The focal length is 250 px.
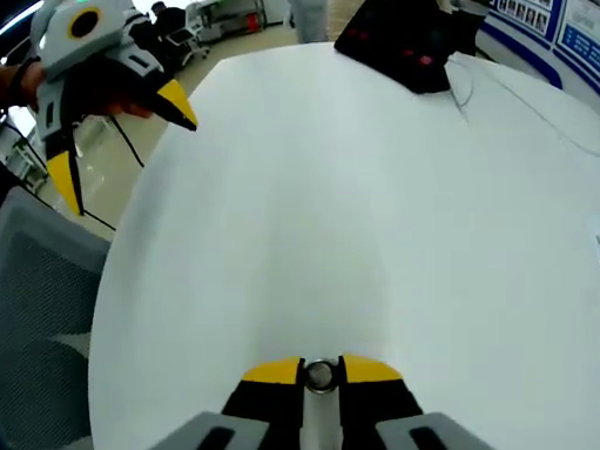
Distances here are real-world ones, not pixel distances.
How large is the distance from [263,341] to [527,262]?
225 millimetres

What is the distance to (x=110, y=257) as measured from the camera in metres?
0.214

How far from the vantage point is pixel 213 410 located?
0.426 feet

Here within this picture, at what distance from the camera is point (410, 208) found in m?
0.187

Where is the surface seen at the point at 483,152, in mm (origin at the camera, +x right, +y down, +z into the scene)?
(199, -85, 209)

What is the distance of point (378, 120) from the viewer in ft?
0.821

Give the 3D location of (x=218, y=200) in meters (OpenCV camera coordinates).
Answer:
(-0.076, -0.024, 0.223)

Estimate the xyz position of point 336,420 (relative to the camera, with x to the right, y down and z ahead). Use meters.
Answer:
(0.020, 0.122, 0.118)

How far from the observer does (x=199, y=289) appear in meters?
0.180

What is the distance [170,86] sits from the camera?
15.1 centimetres

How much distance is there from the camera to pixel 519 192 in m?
0.177

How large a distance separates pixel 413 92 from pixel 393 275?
265mm

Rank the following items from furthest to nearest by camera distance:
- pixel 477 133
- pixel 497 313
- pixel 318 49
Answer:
pixel 318 49 > pixel 477 133 > pixel 497 313

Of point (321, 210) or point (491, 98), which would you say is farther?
point (491, 98)

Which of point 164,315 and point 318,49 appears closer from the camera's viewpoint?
point 164,315

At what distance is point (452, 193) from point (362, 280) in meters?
0.117

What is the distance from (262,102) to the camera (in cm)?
30.4

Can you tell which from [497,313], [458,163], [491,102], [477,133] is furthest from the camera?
[491,102]

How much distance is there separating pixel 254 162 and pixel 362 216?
12.2cm

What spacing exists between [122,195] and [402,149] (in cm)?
194.2

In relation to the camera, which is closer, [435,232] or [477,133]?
[435,232]

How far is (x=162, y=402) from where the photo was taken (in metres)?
0.134

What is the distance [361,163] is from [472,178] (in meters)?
0.113
